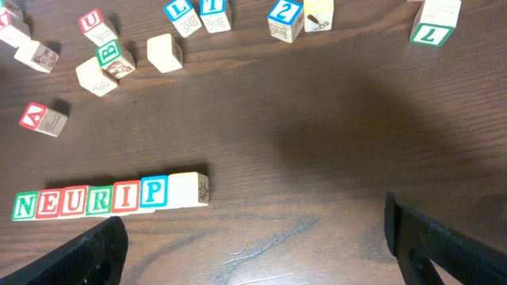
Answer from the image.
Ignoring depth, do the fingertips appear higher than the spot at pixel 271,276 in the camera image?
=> yes
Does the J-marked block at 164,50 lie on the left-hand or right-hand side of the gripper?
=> left
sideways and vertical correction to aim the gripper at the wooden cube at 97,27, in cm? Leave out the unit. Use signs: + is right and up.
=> [-19.6, 6.9]
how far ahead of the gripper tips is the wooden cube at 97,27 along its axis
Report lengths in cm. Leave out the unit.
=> 28.1
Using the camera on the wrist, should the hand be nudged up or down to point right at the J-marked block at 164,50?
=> up
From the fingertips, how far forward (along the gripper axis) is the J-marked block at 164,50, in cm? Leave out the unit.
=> 23.3
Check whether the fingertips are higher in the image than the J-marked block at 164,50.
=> no
